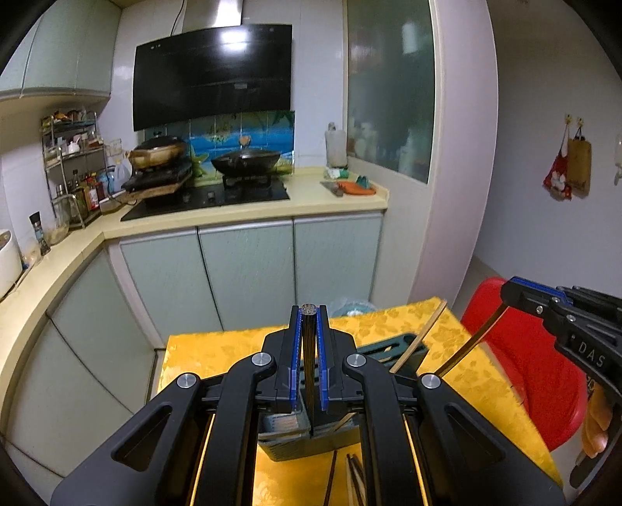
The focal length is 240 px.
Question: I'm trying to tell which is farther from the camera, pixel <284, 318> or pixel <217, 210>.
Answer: pixel <284, 318>

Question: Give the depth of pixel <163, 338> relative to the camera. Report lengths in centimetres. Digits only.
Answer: 102.3

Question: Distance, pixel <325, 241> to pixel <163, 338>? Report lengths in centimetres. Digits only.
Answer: 95.9

